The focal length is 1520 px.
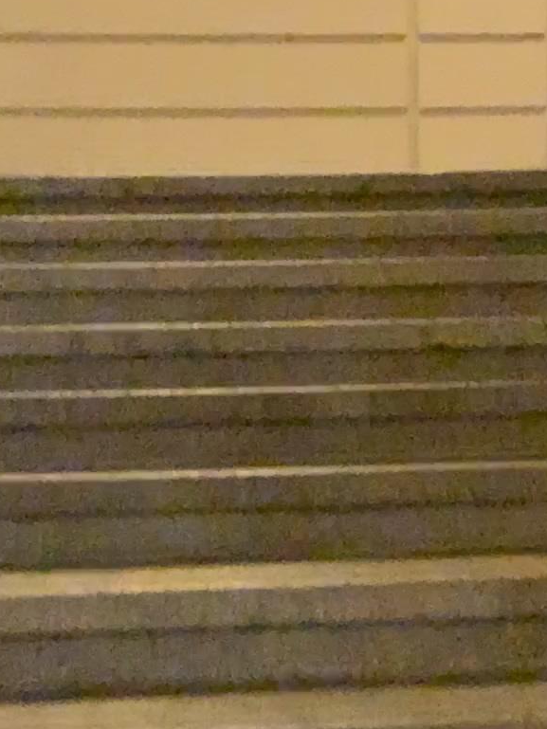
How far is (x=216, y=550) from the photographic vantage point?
2.52 meters

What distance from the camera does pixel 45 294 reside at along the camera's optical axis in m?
3.61

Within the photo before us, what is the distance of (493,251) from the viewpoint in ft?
13.0

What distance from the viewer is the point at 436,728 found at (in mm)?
2007

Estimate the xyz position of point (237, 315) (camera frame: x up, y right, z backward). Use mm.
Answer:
(111, -83, -3552)

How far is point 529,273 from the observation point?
3.84m

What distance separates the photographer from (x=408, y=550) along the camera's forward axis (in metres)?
2.54

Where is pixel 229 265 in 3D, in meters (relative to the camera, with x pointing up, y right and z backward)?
(0.24, -0.11, -3.83)

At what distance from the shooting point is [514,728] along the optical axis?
6.59 feet

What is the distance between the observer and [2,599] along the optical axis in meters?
2.33

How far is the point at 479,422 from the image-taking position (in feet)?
10.0
